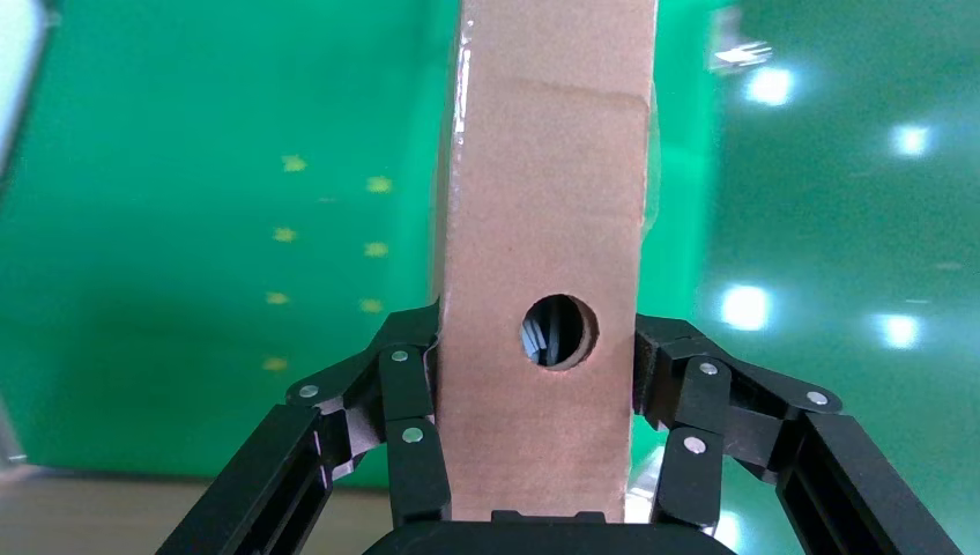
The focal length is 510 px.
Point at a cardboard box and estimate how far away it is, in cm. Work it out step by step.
Position in the image: (542, 164)
Opposite edges: (437, 252), (637, 264)
Size in pixels = √((637 − 437)² + (264 − 252)²) = 200 px
Physical size ≈ 5.1 cm
Distance = focal length × physical size ÷ size in pixels = 510 × 5.1 ÷ 200 = 13.0 cm
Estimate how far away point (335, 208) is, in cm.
42.7
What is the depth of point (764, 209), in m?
0.554
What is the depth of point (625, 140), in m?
0.128
